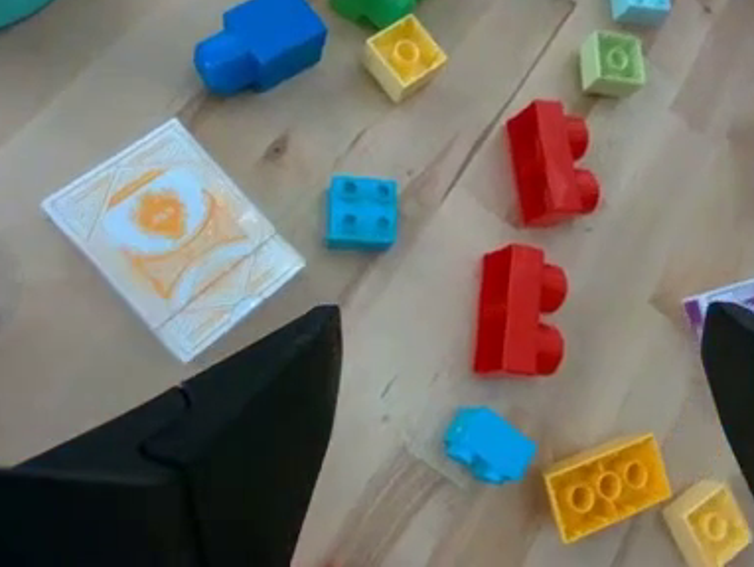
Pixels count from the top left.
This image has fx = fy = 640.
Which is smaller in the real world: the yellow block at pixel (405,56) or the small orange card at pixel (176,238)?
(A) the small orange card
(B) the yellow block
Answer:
(B) the yellow block
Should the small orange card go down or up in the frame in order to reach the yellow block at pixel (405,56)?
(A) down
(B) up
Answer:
(B) up
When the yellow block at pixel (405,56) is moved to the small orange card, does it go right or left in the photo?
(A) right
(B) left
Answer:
(B) left
